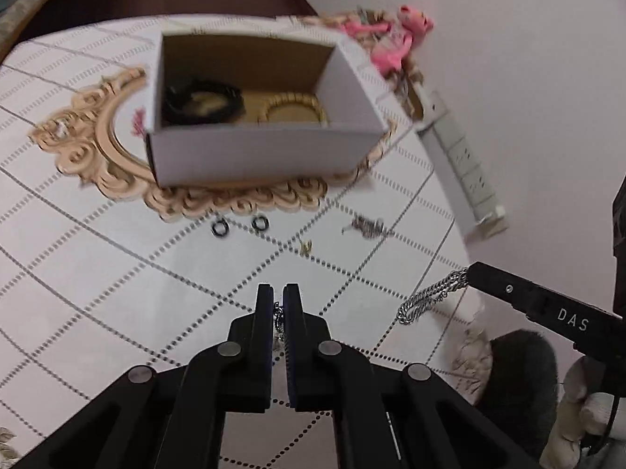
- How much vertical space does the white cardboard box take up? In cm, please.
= 7.1
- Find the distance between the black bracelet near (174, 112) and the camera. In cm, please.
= 22.2
